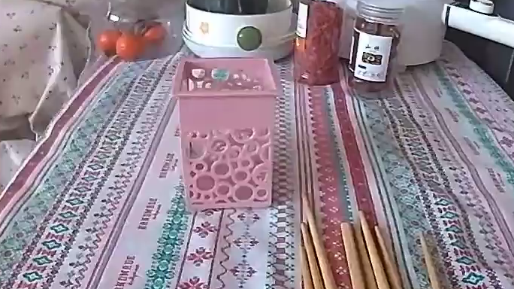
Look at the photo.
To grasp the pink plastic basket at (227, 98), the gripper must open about 6.6 centimeters.
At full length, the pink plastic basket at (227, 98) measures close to 12.0 centimeters.
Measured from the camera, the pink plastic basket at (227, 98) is 30.8 centimeters away.
